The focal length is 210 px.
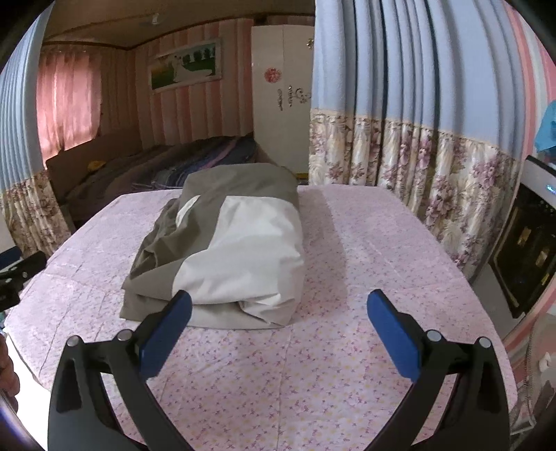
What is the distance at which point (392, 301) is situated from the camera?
264 millimetres

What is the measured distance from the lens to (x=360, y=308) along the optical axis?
10.31 inches

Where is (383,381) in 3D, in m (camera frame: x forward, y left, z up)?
(0.167, -0.114, -0.168)

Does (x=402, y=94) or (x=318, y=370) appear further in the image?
(x=402, y=94)

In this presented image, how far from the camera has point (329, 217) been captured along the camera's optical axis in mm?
485

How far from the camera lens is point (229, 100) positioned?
2.789 metres

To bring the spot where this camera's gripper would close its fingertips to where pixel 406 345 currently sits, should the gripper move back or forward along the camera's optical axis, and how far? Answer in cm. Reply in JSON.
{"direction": "back", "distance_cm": 6.7}

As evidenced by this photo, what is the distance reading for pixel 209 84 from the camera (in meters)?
2.619

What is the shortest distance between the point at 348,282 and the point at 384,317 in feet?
0.762

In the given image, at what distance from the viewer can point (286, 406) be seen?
0.160m

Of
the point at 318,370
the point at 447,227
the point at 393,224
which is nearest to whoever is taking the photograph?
the point at 318,370

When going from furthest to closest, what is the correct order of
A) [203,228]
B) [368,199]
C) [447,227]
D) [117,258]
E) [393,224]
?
[447,227] > [368,199] > [393,224] > [117,258] > [203,228]

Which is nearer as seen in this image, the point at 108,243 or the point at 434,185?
the point at 108,243

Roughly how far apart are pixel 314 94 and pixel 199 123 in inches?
119.12

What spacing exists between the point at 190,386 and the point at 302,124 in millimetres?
2758

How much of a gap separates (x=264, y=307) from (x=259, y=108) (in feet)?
8.806

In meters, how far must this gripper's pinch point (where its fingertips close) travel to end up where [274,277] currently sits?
0.091

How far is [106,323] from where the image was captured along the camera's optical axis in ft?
0.741

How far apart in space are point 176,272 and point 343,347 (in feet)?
0.703

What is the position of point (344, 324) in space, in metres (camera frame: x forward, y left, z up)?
(0.244, -0.084, -0.124)

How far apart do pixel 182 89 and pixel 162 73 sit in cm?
53.7

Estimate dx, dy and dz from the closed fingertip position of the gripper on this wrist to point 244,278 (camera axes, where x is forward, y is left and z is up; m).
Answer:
(0.088, 0.037, -0.016)

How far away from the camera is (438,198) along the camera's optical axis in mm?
581

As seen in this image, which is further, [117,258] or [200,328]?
[117,258]

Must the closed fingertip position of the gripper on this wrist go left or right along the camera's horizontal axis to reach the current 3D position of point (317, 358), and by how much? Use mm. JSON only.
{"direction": "right", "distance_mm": 43}

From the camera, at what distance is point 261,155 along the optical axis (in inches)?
106.46

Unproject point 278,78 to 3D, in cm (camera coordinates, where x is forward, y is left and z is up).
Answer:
(216.3, 0.1, 183.2)
